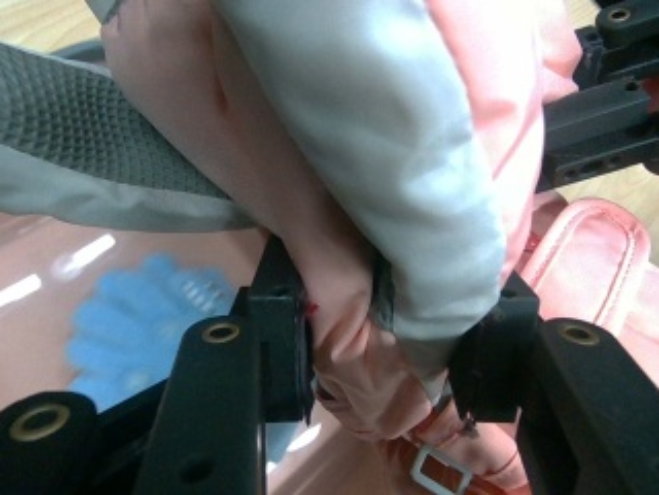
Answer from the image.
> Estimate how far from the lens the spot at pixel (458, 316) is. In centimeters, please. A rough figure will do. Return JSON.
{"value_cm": 8}
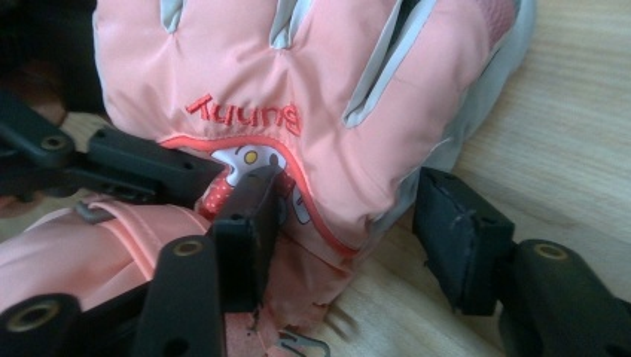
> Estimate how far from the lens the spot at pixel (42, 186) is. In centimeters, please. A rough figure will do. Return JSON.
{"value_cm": 9}
